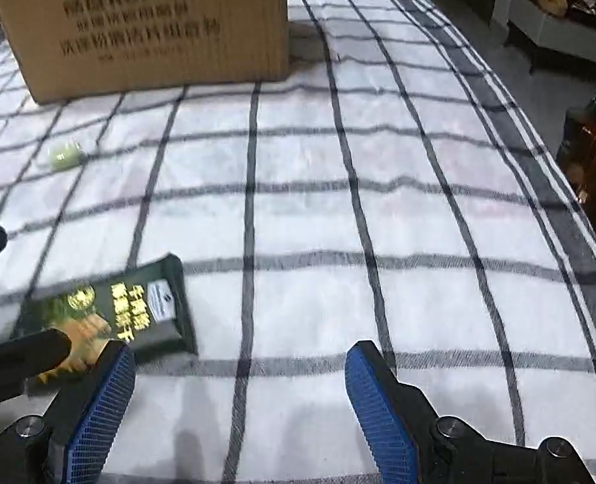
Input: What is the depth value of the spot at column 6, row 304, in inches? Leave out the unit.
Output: 6.9
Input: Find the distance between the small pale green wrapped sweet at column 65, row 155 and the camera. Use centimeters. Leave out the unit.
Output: 23.7
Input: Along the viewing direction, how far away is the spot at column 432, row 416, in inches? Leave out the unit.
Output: 3.3
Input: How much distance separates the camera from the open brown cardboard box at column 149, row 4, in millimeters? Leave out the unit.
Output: 236
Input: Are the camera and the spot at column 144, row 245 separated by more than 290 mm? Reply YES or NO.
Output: NO.
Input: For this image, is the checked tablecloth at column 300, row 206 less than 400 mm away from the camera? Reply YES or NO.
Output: YES.
